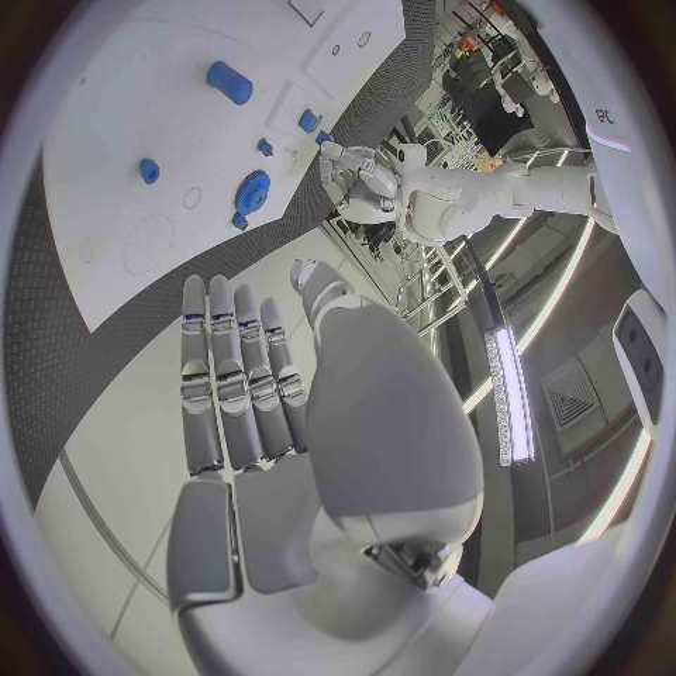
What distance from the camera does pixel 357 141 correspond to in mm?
408

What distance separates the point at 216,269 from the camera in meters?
0.347

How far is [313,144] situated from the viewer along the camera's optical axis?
283mm

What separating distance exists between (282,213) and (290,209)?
0.037 meters

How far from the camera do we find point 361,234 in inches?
76.32

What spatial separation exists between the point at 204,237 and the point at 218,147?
0.412ft

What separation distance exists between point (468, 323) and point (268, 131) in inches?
122.90

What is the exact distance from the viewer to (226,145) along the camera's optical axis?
0.496 ft

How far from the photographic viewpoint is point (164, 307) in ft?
0.838

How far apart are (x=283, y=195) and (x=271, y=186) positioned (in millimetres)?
67

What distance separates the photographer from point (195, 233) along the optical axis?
21.2cm

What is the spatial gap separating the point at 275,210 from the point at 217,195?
0.649ft

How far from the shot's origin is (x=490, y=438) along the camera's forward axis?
5.652ft

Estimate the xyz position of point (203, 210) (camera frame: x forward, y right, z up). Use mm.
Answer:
(197, -168, 135)

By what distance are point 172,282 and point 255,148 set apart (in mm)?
206

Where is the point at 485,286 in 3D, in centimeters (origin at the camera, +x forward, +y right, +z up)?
(59.0, 60.0, 16.3)

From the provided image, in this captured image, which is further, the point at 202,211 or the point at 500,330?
the point at 500,330

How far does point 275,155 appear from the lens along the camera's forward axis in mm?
235

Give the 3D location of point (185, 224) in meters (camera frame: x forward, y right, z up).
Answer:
(0.183, -0.184, 0.116)
